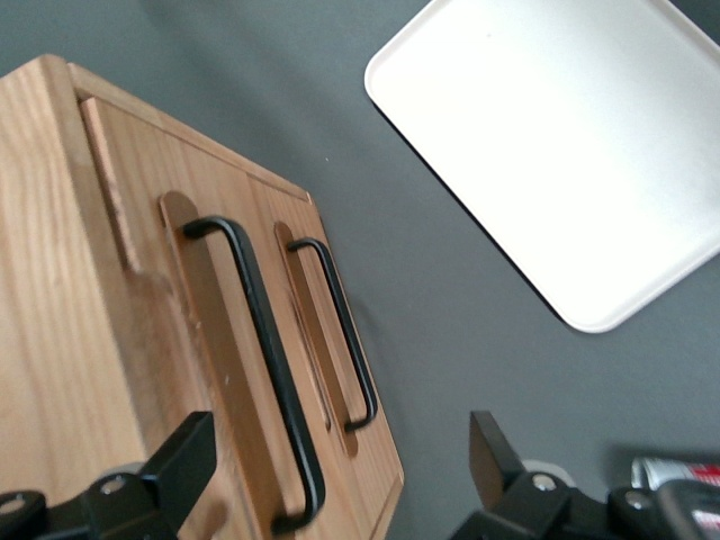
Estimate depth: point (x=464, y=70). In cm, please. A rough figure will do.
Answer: 46 centimeters
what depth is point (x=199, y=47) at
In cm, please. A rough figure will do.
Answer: 55 centimeters
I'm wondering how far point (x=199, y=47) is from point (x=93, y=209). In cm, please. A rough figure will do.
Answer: 45 centimeters
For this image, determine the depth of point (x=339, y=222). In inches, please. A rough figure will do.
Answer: 20 inches
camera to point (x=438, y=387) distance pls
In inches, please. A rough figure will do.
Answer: 19 inches
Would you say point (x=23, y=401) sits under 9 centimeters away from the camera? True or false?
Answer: false
